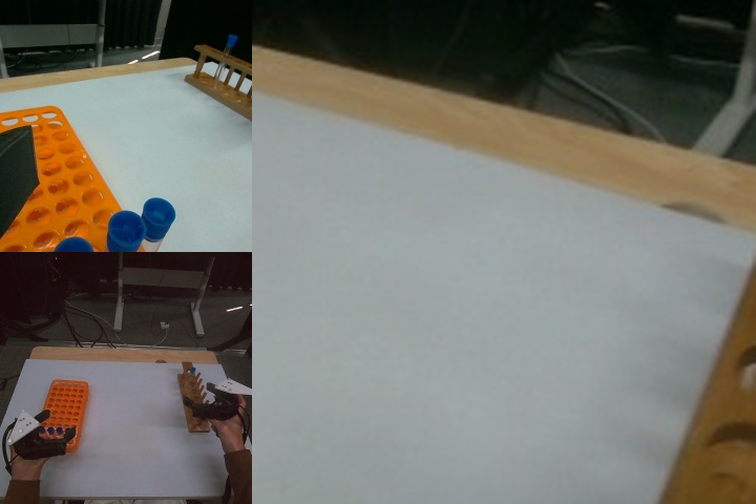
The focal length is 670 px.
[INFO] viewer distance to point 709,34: 2104 millimetres
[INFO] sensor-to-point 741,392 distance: 183 millimetres
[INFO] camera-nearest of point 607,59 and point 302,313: point 302,313
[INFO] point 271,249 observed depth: 367 millimetres
